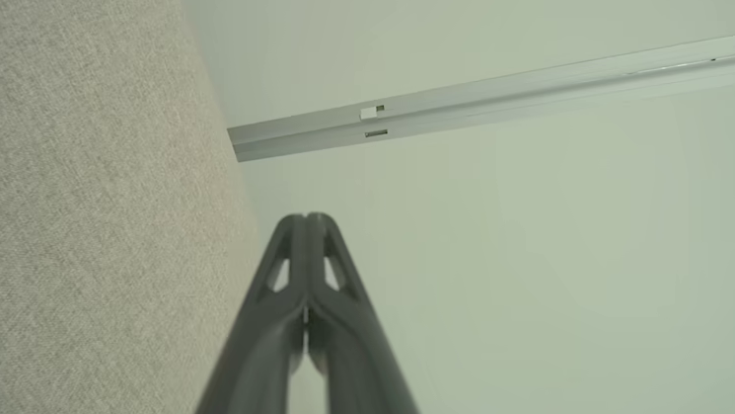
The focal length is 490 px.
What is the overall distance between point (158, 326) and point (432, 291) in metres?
0.694

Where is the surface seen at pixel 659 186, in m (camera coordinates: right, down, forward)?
(0.416, -0.030, 0.765)

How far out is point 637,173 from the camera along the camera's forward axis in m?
0.755

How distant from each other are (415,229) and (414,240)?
0.076ft

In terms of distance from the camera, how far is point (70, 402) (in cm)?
17.1

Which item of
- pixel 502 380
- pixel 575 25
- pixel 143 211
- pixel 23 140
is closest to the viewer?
pixel 23 140

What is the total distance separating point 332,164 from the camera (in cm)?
77.0

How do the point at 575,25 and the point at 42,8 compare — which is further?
the point at 575,25

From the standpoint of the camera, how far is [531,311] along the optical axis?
902 millimetres

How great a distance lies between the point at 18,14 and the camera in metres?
0.168

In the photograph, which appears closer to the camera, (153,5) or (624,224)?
(153,5)

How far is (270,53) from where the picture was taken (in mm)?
674

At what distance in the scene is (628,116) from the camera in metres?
0.709

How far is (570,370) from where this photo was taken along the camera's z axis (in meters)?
0.971

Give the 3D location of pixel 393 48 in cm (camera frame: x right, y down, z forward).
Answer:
(3.4, -20.8, 65.9)

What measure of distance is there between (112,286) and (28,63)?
9.9 centimetres

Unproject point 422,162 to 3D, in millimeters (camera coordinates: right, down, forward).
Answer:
(82, -66, 758)

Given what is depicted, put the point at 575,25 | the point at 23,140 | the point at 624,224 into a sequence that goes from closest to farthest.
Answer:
the point at 23,140, the point at 575,25, the point at 624,224

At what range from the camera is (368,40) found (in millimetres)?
654

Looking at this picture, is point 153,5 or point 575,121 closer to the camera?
point 153,5

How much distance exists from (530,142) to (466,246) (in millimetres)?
199

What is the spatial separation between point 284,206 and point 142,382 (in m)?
0.612

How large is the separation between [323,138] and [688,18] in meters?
0.475
